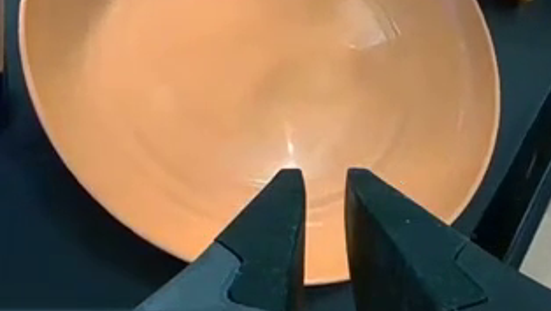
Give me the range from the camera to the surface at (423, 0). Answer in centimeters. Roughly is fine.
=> Measured from the camera, the surface at (423, 0) is 34 cm away.
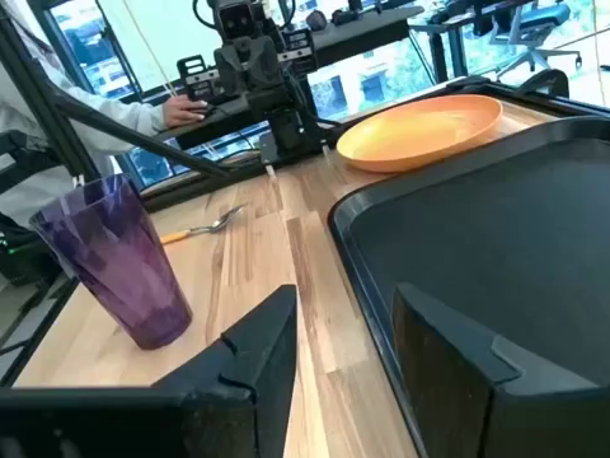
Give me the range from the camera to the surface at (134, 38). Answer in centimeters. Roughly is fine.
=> Measured from the camera, the surface at (134, 38) is 330 cm away.
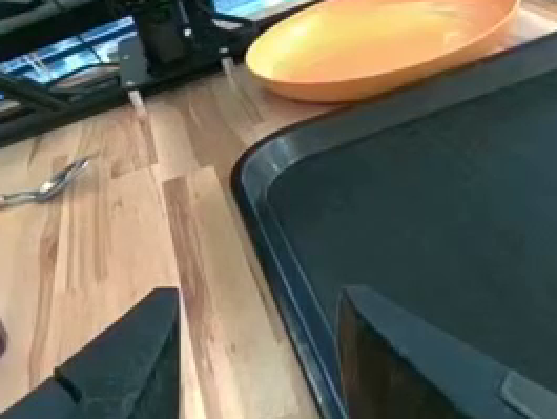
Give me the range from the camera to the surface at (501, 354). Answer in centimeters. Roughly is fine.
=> Measured from the camera, the surface at (501, 354) is 31 cm away.
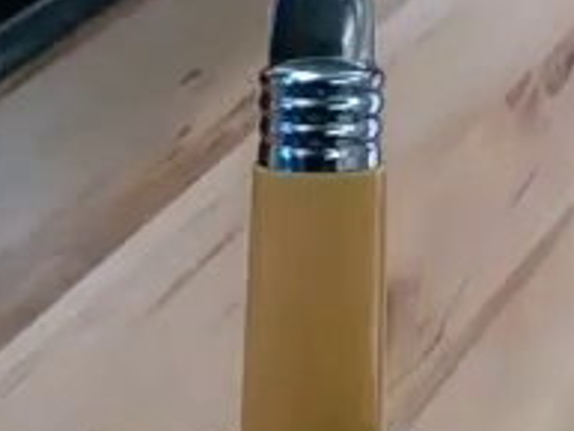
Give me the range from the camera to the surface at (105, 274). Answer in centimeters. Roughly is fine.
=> Measured from the camera, the surface at (105, 274) is 23 cm away.
